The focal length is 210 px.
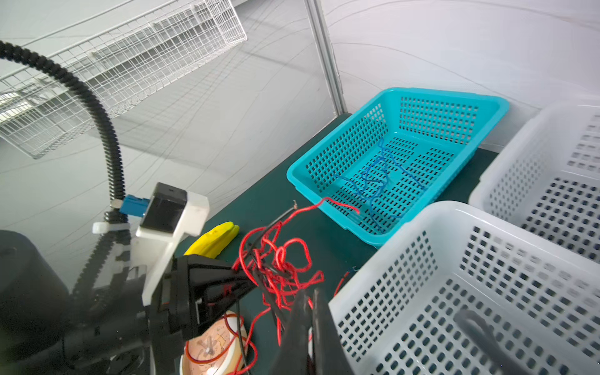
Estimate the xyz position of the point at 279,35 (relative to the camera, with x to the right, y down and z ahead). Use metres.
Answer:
(-0.084, -0.371, 0.577)

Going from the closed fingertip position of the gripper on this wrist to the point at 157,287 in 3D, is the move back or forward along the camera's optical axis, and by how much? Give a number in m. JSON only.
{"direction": "forward", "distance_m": 0.098}

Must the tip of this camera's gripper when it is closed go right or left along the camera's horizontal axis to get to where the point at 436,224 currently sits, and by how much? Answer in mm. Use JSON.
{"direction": "right", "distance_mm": 165}

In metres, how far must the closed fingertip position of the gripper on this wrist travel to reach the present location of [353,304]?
0.185

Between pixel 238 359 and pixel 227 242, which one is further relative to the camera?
pixel 227 242

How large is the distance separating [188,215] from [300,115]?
22.53 inches

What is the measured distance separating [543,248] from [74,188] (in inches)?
30.44

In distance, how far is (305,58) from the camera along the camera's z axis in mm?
640

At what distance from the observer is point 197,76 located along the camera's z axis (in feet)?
1.661

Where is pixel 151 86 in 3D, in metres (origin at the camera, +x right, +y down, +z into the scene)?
(-0.348, -0.193, 0.460)

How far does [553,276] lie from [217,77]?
659 mm

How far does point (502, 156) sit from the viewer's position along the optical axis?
291 millimetres

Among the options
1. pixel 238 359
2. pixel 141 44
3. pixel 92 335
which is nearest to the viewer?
pixel 92 335

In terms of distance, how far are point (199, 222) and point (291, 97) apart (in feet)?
1.802

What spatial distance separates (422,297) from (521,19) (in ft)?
1.323

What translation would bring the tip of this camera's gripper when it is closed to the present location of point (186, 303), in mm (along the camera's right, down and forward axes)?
(-108, 50, 89)

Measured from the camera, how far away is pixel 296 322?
0.237 ft

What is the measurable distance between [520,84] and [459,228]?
27.8 centimetres

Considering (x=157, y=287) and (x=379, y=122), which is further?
(x=379, y=122)

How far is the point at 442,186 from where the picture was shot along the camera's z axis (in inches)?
11.64

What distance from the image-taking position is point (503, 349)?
9.30 inches

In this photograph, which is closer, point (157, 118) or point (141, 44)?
point (141, 44)

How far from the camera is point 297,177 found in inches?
17.94

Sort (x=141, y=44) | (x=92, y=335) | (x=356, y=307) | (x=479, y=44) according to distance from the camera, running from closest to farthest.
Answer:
(x=92, y=335)
(x=356, y=307)
(x=479, y=44)
(x=141, y=44)

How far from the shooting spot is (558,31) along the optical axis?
0.939 ft

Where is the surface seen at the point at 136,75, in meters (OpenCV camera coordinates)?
(-0.360, -0.204, 0.436)

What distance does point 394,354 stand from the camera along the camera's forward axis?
268 mm
